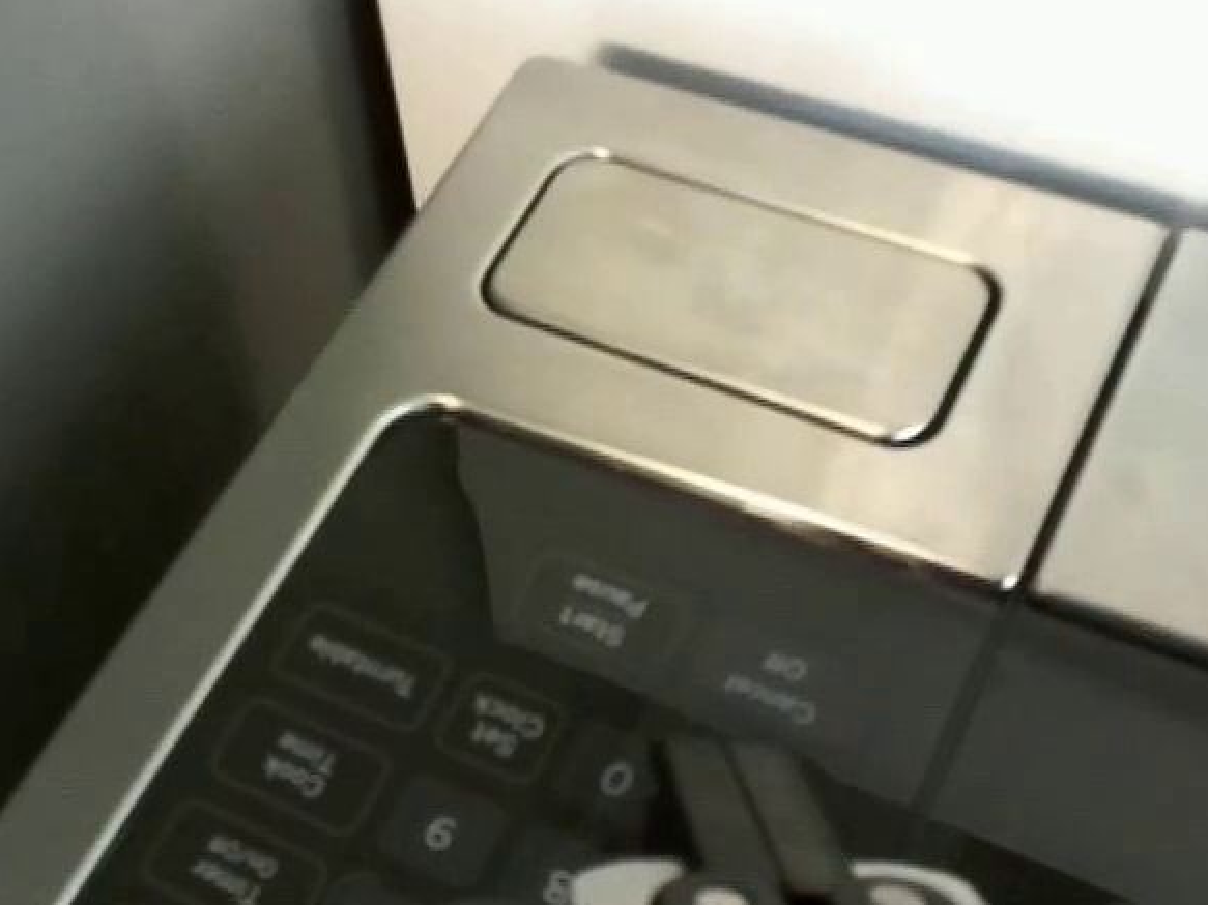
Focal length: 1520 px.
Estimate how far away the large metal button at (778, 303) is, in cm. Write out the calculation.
Real size ≈ 6.3 cm
Edges: (525, 219), (967, 366)
Size in the image = √((967 − 525)² + (366 − 219)²) = 466 px
Distance = focal length × real size ÷ size in the image = 1520 × 6.3 ÷ 466 = 20.5 cm
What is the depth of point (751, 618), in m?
0.184
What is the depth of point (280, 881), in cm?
17.5
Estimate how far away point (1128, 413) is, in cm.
19.1
